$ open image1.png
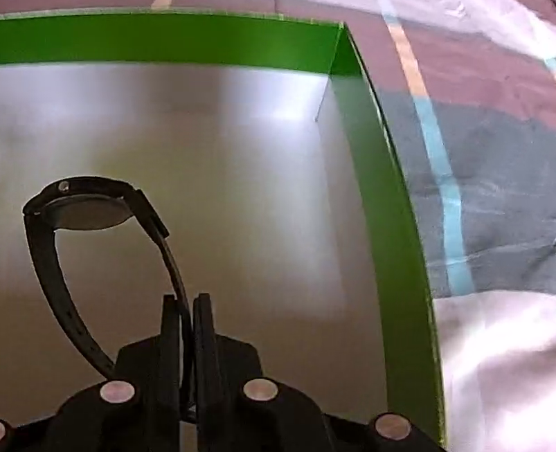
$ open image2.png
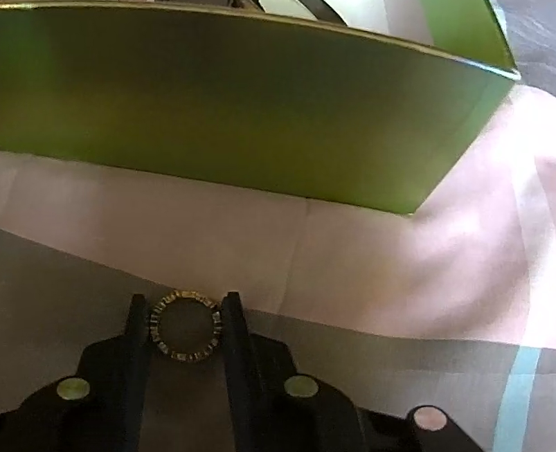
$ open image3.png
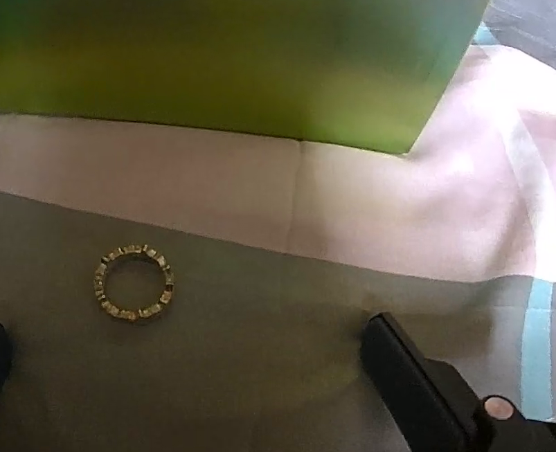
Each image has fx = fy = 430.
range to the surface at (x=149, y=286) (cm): 11
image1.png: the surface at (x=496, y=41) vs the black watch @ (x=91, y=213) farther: surface at (x=496, y=41)
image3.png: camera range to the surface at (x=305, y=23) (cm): 10
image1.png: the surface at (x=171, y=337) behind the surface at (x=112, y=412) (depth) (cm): 3
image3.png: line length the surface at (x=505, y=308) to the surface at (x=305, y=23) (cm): 11
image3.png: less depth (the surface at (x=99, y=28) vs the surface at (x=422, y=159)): surface at (x=99, y=28)
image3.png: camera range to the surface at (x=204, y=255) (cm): 12
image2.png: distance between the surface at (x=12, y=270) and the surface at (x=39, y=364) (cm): 3
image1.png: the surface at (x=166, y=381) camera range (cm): 8
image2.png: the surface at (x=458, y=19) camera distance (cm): 12
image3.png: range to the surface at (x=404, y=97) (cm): 12
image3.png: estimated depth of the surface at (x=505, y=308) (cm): 13
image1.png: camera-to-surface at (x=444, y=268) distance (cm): 22
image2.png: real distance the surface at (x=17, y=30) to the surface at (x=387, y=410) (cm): 15
